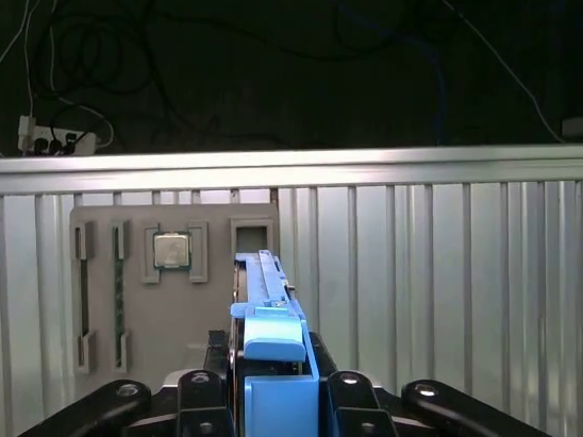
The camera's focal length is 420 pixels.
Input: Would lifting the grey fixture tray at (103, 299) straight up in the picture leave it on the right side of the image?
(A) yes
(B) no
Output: (B)
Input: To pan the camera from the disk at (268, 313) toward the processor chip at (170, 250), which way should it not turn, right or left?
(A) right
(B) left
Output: (A)
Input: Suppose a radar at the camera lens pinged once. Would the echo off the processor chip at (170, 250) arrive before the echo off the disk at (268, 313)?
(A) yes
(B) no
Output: (B)
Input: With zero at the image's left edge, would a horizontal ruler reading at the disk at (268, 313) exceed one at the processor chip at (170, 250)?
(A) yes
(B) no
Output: (A)
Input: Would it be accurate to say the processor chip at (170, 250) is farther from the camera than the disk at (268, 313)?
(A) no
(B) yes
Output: (B)
